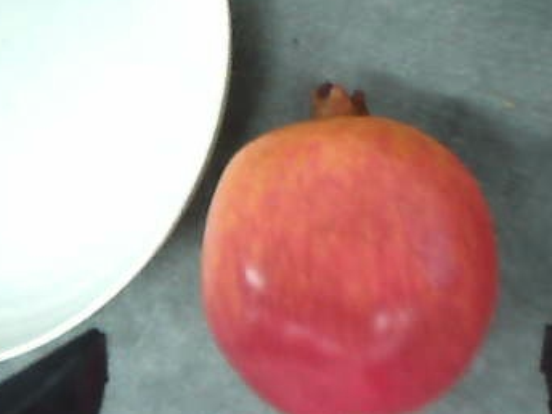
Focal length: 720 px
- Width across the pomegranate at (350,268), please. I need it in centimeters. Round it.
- ~7 centimeters.
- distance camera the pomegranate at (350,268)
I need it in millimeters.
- ~154 millimeters.
